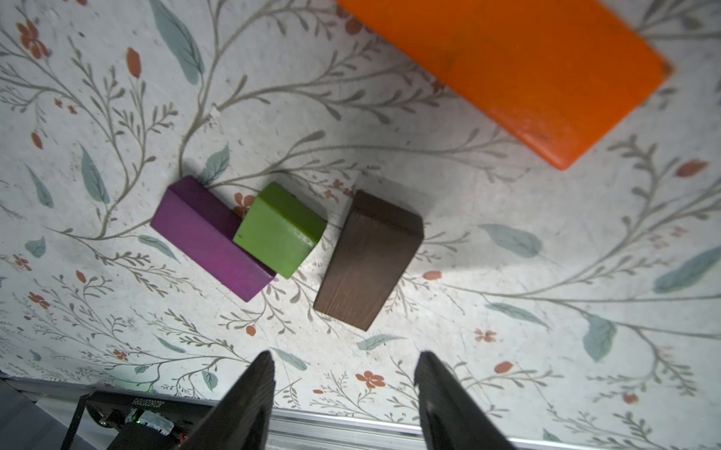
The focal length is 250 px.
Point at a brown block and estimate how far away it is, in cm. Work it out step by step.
Location: (368, 261)
Endpoints: (334, 248), (401, 277)
Size in pixels = sqrt((401 - 334)^2 + (277 - 248)^2) = 73 px
Actual size: about 2.9 cm
Distance = focal length * actual size / size in pixels = 250 * 2.9 / 73 = 9.9 cm
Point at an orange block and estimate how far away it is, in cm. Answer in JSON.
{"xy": [527, 74], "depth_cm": 6.4}
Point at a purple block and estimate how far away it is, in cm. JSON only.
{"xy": [210, 237], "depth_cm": 11.6}
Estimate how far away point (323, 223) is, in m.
0.114
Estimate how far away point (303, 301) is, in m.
0.146
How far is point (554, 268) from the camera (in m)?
0.104
